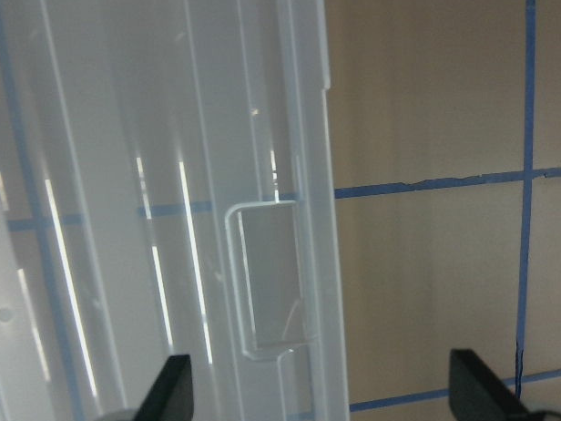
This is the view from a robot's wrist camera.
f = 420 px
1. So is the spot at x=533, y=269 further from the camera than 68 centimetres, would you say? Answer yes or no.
no
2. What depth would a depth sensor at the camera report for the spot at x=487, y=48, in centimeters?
39.5 centimetres
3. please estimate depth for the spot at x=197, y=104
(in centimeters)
37.5 centimetres
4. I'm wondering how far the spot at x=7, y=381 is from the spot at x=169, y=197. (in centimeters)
23.6 centimetres
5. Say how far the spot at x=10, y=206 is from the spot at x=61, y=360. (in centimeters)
15.4 centimetres
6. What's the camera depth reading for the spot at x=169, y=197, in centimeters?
38.9 centimetres
